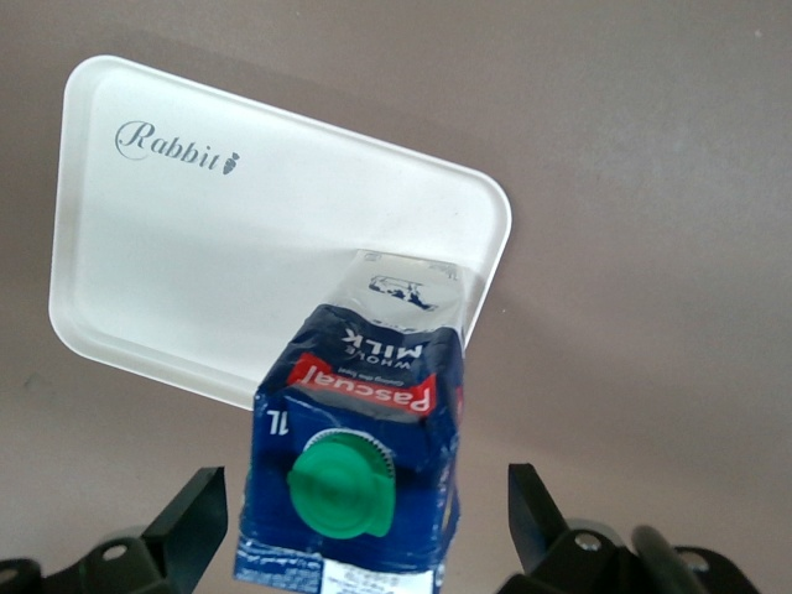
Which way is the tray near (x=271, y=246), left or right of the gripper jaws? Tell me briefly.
Going by the photo, left.

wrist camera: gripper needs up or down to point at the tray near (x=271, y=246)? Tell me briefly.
Looks like up.

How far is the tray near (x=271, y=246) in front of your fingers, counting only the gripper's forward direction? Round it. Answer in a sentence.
That'd be 18 cm.

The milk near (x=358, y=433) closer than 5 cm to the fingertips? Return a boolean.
True

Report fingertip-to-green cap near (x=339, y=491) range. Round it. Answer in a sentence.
The fingertips are 3 cm from the green cap near (x=339, y=491).

